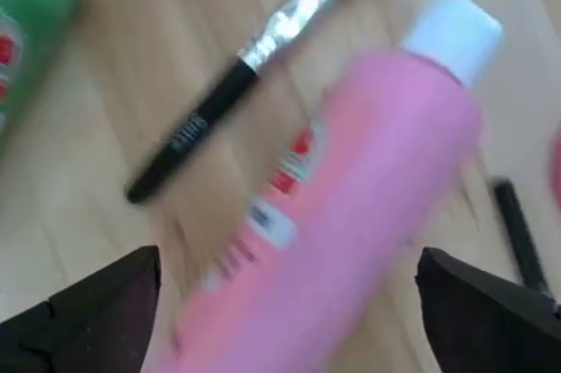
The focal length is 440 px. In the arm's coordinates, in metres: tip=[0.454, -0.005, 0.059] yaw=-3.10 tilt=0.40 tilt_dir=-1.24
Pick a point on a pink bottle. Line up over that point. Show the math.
Pink bottle: pixel (353, 204)
Spot straight below the gripper: (289, 254)
Error right in the picture ~ 0.019 m
Error up in the picture ~ 0.014 m
Picture right, in the arm's axes = (cos(yaw), sin(yaw)) = (cos(-3.10), sin(-3.10)) = (-0.999, -0.042)
Picture up, in the arm's axes = (-sin(yaw), cos(yaw)) = (0.042, -0.999)
Move = error right * picture right + error up * picture up = 0.019 * (-0.999, -0.042) + 0.014 * (0.042, -0.999) = (-0.018, -0.015) m
New position = tip + move = (0.454, -0.005) + (-0.018, -0.015) = (0.436, -0.020) m
Distance to move = sqrt((-0.018)**2 + (-0.015)**2) = 0.023 m
Lined up already (within 0.02 m)? 0.023 >= 0.02, so no
